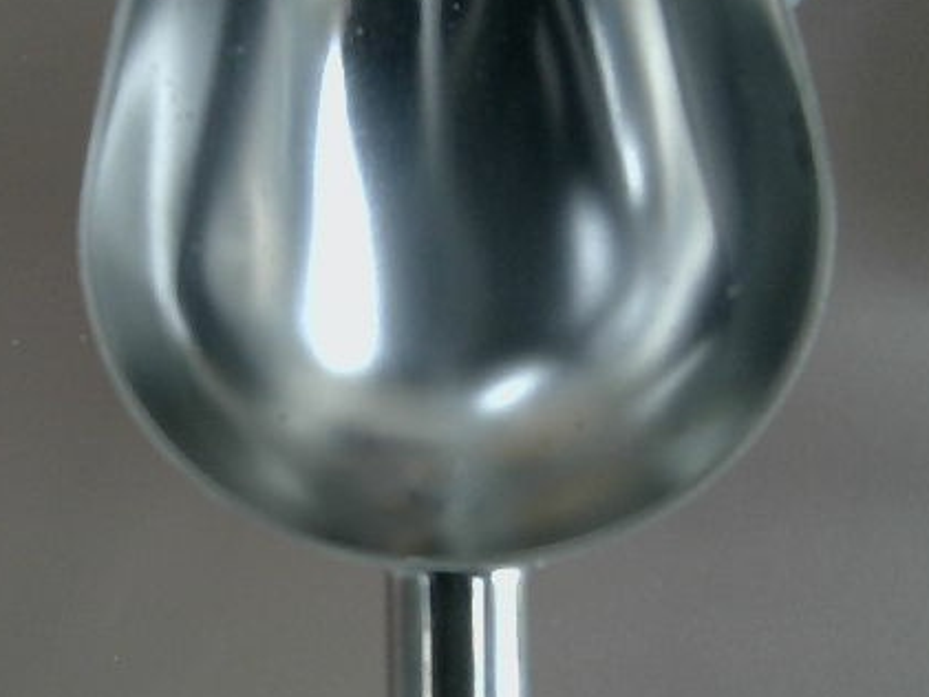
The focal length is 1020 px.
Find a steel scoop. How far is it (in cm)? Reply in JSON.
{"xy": [457, 188], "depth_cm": 12.9}
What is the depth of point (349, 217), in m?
0.130
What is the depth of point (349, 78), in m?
0.132
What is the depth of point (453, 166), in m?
0.129
